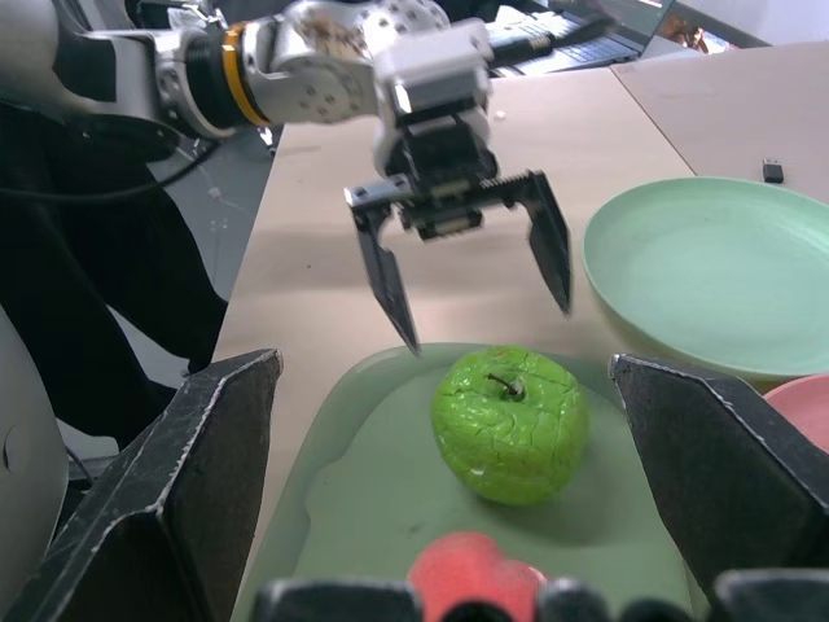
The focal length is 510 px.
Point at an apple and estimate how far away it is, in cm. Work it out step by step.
Position in the image: (509, 421)
Edges: (434, 398), (582, 451)
Size in the image = sqrt((582 - 434)^2 + (451 - 398)^2) = 157 px
True size ≈ 6.9 cm
Distance from the camera = focal length * true size / size in the image = 510 * 6.9 / 157 = 22.4 cm
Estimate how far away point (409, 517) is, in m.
0.250
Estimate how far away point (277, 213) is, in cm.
46.0
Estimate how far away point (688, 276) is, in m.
0.359
